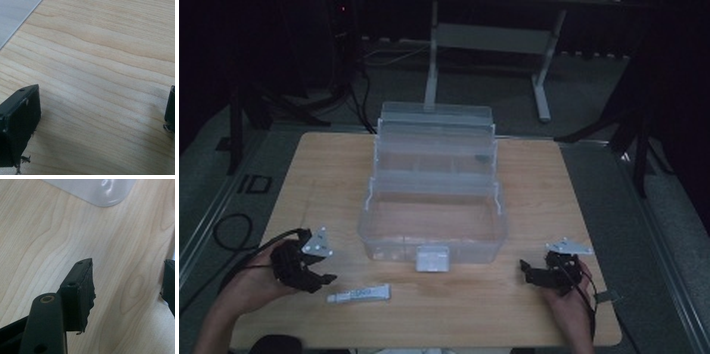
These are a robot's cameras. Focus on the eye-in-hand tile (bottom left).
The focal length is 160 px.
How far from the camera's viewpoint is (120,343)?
0.158 m

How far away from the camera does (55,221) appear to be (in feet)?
0.645

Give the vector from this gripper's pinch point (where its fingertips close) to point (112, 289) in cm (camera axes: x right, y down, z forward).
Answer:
(-0.1, 1.7, 5.7)

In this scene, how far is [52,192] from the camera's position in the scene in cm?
20.3

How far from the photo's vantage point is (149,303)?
0.507ft

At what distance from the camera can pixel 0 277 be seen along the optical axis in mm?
209

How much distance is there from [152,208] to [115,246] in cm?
5.8

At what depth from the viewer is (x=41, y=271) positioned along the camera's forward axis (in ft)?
0.634

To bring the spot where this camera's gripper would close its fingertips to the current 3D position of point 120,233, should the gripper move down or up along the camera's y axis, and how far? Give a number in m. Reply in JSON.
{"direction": "up", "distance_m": 0.044}

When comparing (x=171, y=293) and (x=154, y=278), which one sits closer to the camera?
(x=171, y=293)

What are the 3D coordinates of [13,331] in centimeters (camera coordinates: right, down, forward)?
(-3.0, 2.7, 7.1)

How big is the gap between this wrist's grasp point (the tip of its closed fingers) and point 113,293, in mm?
60

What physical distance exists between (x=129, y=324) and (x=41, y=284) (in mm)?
108

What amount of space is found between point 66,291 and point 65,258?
11.3 centimetres

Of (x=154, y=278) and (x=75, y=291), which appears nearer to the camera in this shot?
(x=75, y=291)

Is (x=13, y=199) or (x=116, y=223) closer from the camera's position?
(x=116, y=223)

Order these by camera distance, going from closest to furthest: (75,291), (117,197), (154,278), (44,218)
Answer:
1. (75,291)
2. (154,278)
3. (117,197)
4. (44,218)

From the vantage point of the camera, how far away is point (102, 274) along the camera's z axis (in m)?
0.172

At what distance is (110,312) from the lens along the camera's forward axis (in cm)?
16.5

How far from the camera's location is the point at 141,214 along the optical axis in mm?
168

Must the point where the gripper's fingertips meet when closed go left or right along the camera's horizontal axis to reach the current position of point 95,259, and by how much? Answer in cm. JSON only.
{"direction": "left", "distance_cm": 1.9}

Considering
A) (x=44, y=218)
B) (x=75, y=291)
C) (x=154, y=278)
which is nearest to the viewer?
(x=75, y=291)

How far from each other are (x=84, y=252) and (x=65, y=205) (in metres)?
0.062

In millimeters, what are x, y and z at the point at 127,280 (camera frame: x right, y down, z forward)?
(43, 15, 164)

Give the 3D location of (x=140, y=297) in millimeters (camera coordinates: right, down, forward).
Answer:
(55, 32, 158)

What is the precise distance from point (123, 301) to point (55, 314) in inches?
4.40

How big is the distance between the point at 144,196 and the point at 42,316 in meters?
0.165
